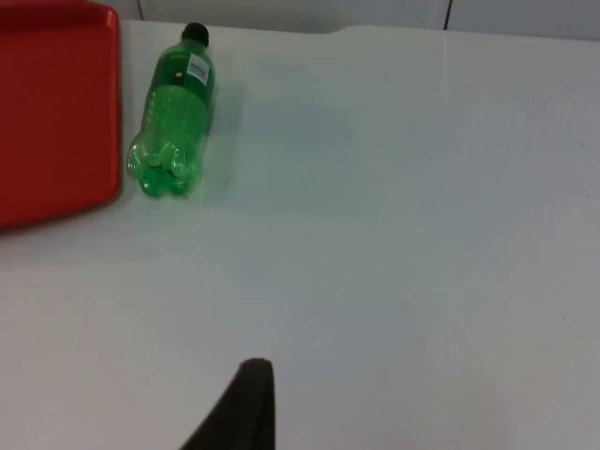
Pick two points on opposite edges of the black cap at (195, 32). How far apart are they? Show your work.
Real size ≈ 2.7 cm
Edges: (184, 29), (208, 37)
Apparent size = √((208 - 184)² + (37 - 29)²) = 25 px
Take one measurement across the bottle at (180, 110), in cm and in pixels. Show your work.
Real size ≈ 5.9 cm
Edges: (145, 103), (209, 117)
Apparent size = √((209 - 145)² + (117 - 103)²) = 66 px
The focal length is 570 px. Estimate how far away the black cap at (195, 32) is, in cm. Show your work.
Depth = focal length × real size / apparent size = 570 × 2.7 / 25 = 61.6 cm
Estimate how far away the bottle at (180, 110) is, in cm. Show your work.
Depth = focal length × real size / apparent size = 570 × 5.9 / 66 = 51.0 cm
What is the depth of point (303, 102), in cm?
61.3
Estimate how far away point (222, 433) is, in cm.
8.3
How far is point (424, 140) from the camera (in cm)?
57.2
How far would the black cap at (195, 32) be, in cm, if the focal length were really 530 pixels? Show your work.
Depth = focal length × real size / apparent size = 530 × 2.7 / 25 = 57.2 cm
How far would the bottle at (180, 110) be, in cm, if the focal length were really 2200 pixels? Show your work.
Depth = focal length × real size / apparent size = 2200 × 5.9 / 66 = 196.7 cm
